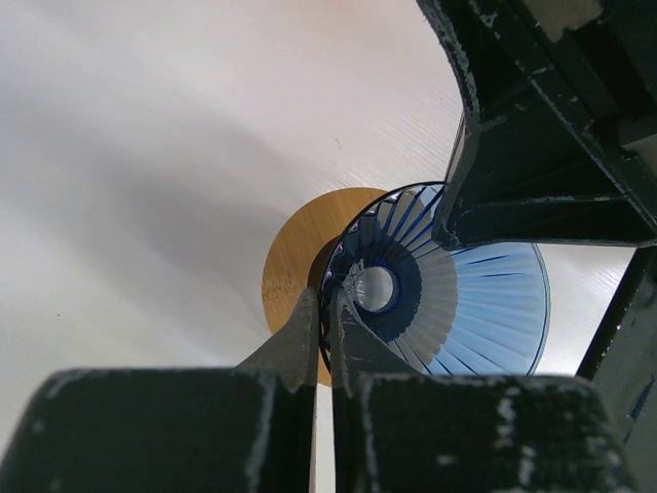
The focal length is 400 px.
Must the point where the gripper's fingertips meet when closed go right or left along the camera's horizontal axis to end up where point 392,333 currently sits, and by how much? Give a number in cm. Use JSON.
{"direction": "right", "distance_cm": 3.4}

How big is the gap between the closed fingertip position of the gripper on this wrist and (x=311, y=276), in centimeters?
7.6

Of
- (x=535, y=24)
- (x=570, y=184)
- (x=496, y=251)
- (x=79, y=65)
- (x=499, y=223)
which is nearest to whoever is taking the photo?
(x=535, y=24)

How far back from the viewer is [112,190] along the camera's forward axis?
0.301 m

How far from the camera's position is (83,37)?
0.303 meters

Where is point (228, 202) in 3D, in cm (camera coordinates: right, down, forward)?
(-8.2, -3.7, 31.9)

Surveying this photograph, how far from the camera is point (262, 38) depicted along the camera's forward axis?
333 millimetres

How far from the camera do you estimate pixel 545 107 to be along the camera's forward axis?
0.091 m

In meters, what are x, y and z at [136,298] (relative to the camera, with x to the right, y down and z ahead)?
(-0.148, 0.037, 0.300)

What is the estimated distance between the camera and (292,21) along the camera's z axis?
0.339 m

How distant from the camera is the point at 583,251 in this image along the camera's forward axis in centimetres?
39.1

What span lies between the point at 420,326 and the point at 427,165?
0.624 ft

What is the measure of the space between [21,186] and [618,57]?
0.352 m

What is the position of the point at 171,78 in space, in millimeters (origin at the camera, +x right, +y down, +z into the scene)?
(-127, -136, 315)

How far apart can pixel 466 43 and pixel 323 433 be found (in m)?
0.088

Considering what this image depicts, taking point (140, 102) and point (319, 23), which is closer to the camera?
point (140, 102)

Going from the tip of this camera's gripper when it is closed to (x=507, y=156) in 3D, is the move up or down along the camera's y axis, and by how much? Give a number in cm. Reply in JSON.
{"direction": "up", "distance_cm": 4.4}

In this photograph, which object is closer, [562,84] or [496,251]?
[562,84]

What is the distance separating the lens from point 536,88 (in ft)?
0.260

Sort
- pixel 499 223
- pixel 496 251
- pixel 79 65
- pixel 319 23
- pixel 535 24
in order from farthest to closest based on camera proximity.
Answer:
pixel 319 23 → pixel 79 65 → pixel 496 251 → pixel 499 223 → pixel 535 24

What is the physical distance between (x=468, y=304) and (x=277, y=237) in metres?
0.107

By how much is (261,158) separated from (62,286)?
176mm

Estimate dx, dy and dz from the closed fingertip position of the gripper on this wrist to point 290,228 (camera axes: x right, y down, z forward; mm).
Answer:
(-22, -30, 76)

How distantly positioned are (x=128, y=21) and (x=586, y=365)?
0.504 meters

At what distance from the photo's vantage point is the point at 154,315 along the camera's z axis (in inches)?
11.89

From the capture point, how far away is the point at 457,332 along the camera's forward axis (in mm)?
201
